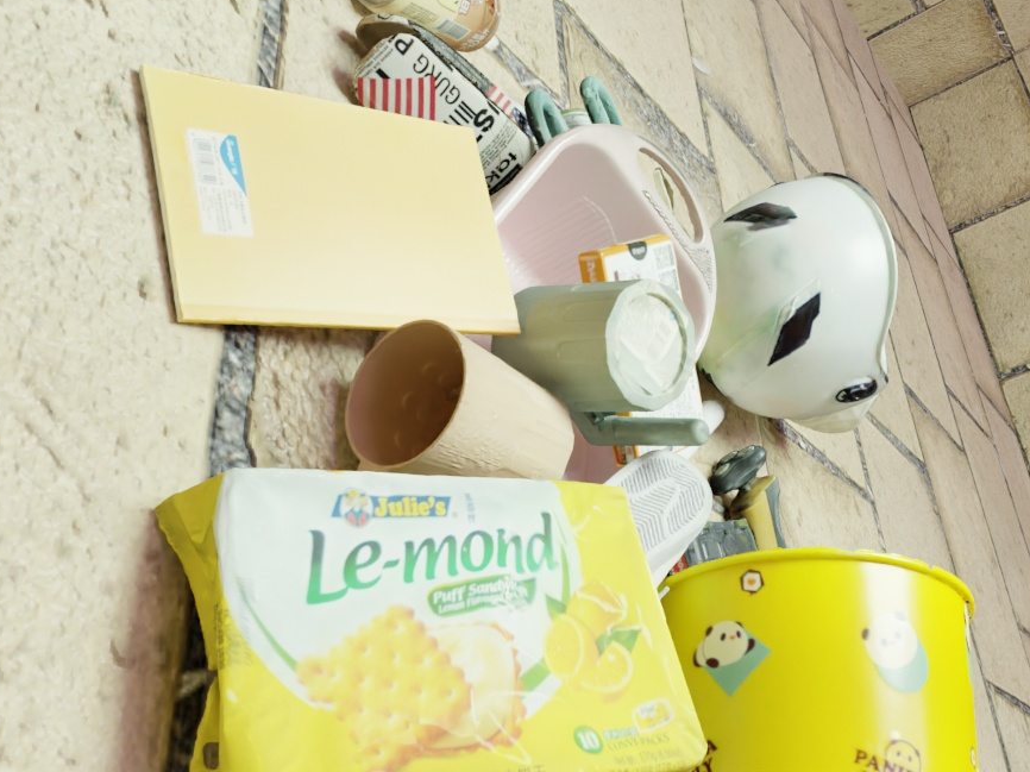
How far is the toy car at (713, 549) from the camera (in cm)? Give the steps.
Edge pixels: (670, 572), (757, 547)
Actual size: about 7.3 cm
Apparent size = sqrt((757 - 670)^2 + (572 - 547)^2) = 91 px
Focal length: about 1090 px
Depth = focal length * actual size / apparent size = 1090 * 7.3 / 91 = 87.4 cm
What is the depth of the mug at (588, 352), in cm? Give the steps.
Edge pixels: (492, 351), (694, 351)
Actual size: about 12.7 cm
Apparent size = 694 - 492 = 202 px
Depth = focal length * actual size / apparent size = 1090 * 12.7 / 202 = 68.5 cm
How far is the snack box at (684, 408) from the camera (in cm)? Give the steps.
Edge pixels: (624, 243), (662, 449)
Actual size: about 14.7 cm
Apparent size = sqrt((662 - 624)^2 + (449 - 243)^2) = 209 px
Depth = focal length * actual size / apparent size = 1090 * 14.7 / 209 = 76.7 cm
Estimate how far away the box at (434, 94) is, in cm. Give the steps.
Edge pixels: (356, 31), (534, 152)
Actual size: about 15.4 cm
Apparent size = sqrt((534 - 356)^2 + (152 - 31)^2) = 215 px
Depth = focal length * actual size / apparent size = 1090 * 15.4 / 215 = 78.1 cm
